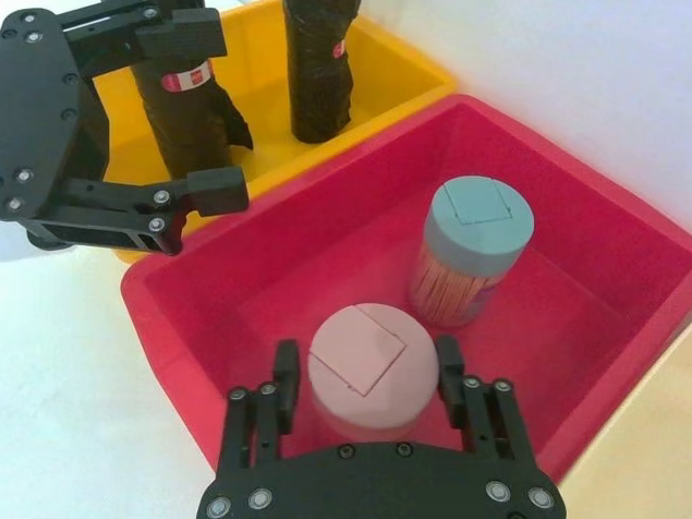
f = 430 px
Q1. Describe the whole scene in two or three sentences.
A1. A red bin and a yellow bin sit side by side on a light surface next to a white wall. The red one holds two round-lidded containers, one with a pink lid between the fingers of a black gripper and one with a blue-green lid and what look like toothpicks inside. Another black gripper reaches in from the upper left, near dark wrapped rolls in the yellow bin.

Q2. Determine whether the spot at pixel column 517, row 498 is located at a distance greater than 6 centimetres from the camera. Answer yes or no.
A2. yes

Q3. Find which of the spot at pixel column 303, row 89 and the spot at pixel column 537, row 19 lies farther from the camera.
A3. the spot at pixel column 303, row 89

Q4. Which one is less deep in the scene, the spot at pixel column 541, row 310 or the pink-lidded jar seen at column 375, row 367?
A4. the pink-lidded jar seen at column 375, row 367

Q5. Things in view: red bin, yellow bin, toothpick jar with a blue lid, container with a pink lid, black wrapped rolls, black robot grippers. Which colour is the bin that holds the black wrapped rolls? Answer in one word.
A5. Yellow

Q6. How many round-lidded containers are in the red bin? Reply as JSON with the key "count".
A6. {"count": 2}

